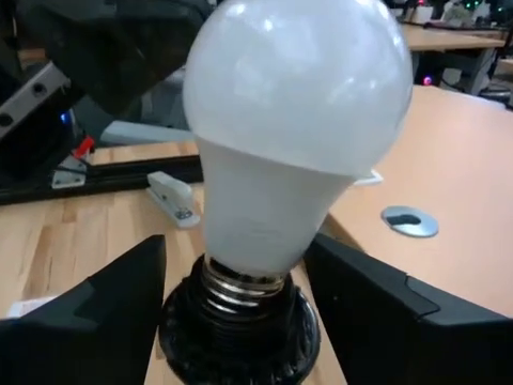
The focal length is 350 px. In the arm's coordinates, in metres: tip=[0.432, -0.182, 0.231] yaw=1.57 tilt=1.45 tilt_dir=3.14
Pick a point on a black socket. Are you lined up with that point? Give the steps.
Black socket: pixel (236, 327)
Where the gripper would land if lowered straight down: below the image
Offset right in the image: about -0.004 m
Offset up in the image: about -0.022 m, after correcting for the viewing angle (in raw pixels, the point is above the landing spot)
Image right, in the arm's axes = (cos(yaw), sin(yaw)) = (cos(1.57), sin(1.57)) = (0.001, 1.000)
Image up, in the arm's axes = (-sin(yaw), cos(yaw)) = (-1.000, 0.001)
Move = offset right * image right + offset up * image up = -0.004 * (0.001, 1.000) + (-0.022) * (-1.000, 0.001) = (0.022, -0.004) m
Target = tip + move = (0.432, -0.182) + (0.022, -0.004) = (0.454, -0.186) m
Distance to move = sqrt(0.022^2 + (-0.004)^2) = 0.022 m
Lined up (within 0.02 m)? 0.022 >= 0.02, so no
